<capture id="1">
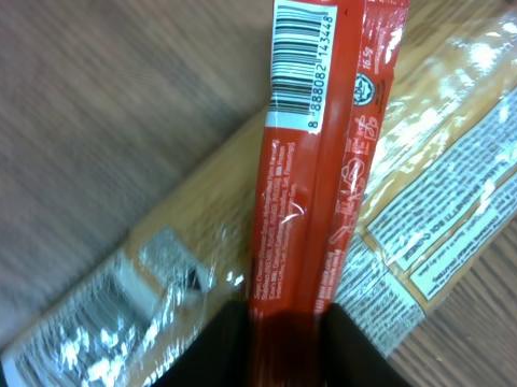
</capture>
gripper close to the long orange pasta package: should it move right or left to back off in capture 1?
Left.
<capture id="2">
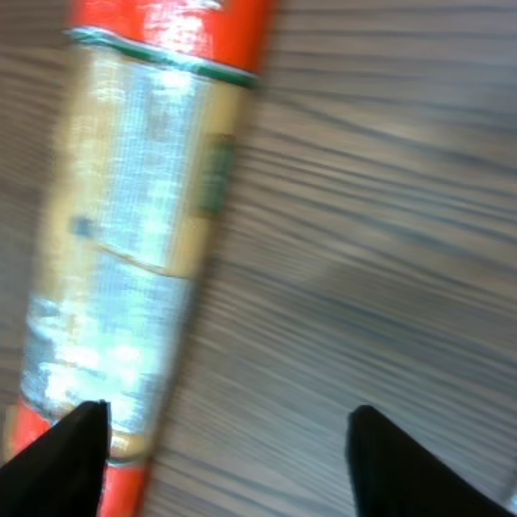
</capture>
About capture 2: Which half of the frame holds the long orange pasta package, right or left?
Left.
